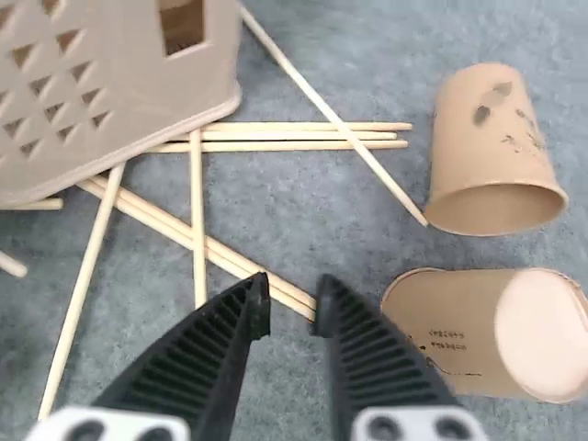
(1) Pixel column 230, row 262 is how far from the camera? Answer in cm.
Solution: 22.9 centimetres
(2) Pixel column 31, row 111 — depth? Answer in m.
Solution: 0.162 metres
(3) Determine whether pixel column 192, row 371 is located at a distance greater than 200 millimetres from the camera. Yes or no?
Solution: no
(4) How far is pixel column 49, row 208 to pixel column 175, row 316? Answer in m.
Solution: 0.087 metres
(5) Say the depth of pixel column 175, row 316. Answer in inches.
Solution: 8.7 inches
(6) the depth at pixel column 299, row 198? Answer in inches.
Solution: 9.9 inches
